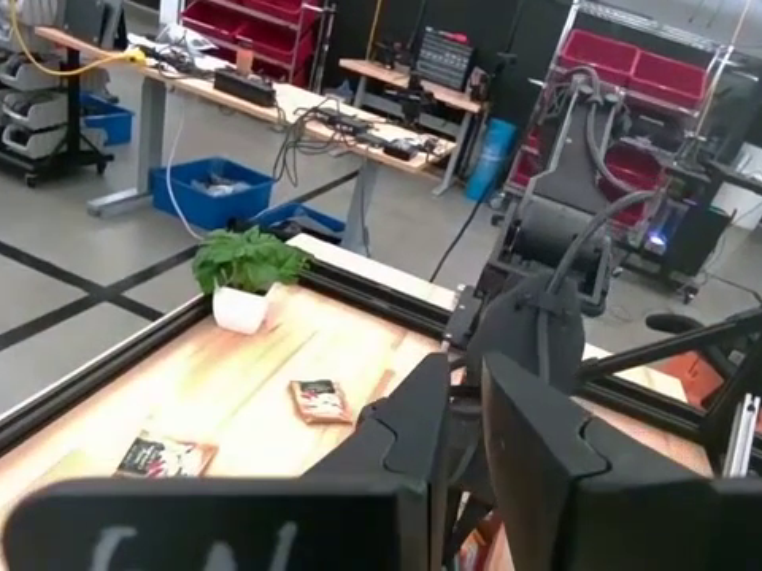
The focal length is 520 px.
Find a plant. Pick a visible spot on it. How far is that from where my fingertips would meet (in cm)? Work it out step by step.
Where the fingertips would meet: pixel (467, 380), depth ≈ 11.0 cm
Plant: pixel (248, 262), depth ≈ 62.8 cm
Forward = object depth − fingertip depth = 62.8 − 11.0 = 51.8 cm
Right of the fingertips ≈ -22.0 cm
Down from the fingertips ≈ -5.3 cm
Total distance = √(forward² + right² + down²) = √(51.8² + (-22.0)² + (-5.3)²) = 56.5 cm
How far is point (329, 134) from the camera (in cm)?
204.2
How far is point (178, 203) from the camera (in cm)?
271.3
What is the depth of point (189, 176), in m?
2.895
